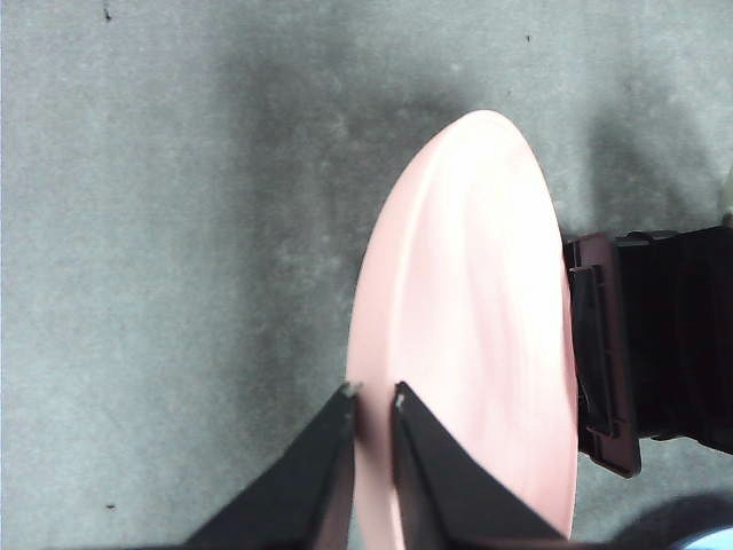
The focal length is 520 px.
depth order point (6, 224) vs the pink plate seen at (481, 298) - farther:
point (6, 224)
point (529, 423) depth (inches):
9.3
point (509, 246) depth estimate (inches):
9.0
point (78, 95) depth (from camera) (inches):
10.6
